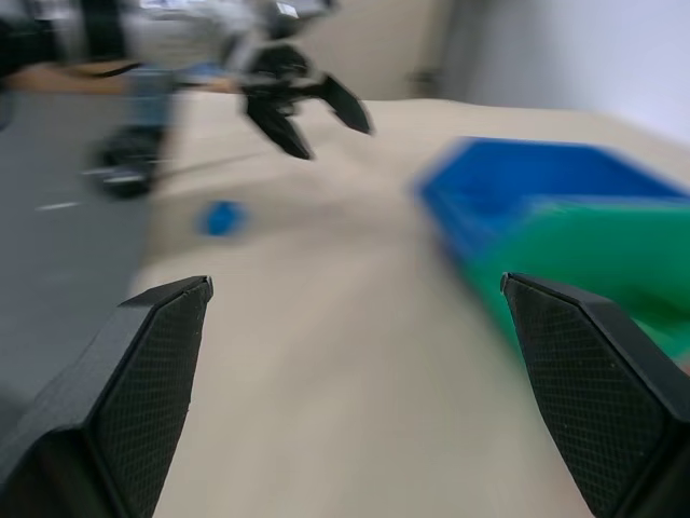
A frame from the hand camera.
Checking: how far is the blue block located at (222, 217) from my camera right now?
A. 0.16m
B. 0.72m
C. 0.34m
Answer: C
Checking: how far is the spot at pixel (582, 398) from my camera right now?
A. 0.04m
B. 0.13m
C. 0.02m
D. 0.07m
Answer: D
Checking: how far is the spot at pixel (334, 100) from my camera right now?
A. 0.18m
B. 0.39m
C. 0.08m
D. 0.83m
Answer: B
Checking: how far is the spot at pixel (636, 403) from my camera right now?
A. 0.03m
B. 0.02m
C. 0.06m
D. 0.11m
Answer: C
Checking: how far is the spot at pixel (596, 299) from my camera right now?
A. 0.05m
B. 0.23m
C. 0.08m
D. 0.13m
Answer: C
